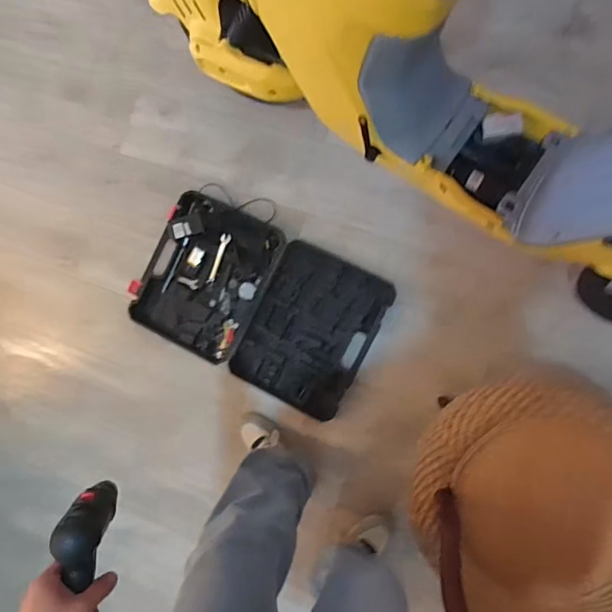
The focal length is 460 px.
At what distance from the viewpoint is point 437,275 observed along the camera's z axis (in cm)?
126.1

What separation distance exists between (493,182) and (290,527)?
0.847m

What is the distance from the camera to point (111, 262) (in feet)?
4.830

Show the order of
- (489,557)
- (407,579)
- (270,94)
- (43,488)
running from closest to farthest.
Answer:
(489,557), (270,94), (407,579), (43,488)

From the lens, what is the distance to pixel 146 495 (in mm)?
1419

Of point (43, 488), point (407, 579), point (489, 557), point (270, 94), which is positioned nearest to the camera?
point (489, 557)

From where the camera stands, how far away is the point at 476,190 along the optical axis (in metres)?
1.016

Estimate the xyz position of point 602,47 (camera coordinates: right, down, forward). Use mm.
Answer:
(744, -645, 1274)

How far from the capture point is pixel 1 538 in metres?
1.323

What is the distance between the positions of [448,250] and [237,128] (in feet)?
2.150

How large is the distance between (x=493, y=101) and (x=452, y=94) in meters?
0.132

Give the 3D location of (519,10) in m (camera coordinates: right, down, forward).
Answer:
(0.590, -0.815, 1.401)

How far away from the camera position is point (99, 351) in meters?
1.436

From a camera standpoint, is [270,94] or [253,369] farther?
[253,369]

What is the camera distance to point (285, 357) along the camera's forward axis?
1272 millimetres

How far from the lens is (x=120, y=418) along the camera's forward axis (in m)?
1.443

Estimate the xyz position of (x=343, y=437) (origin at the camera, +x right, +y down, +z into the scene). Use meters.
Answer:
(0.101, 0.368, 1.252)

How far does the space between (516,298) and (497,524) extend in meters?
0.587

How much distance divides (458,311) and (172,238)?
80.0cm

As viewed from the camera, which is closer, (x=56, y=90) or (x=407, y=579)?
(x=407, y=579)

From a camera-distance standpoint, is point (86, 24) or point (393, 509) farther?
point (86, 24)

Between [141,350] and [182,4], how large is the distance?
36.53 inches

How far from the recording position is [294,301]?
50.30 inches
